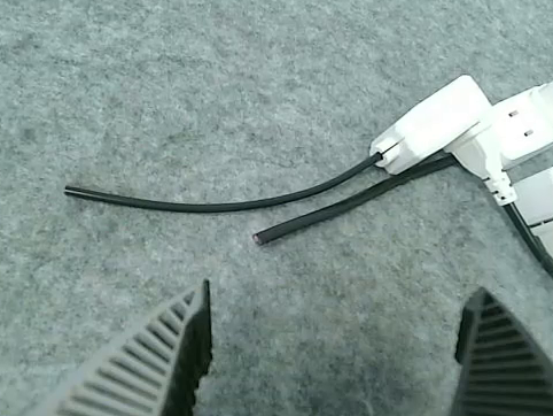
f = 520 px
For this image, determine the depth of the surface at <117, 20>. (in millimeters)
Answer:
231 millimeters.
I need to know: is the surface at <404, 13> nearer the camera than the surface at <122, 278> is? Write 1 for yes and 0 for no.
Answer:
0
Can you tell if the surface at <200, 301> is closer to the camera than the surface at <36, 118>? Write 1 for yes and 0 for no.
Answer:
1
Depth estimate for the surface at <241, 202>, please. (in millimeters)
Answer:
203 millimeters.
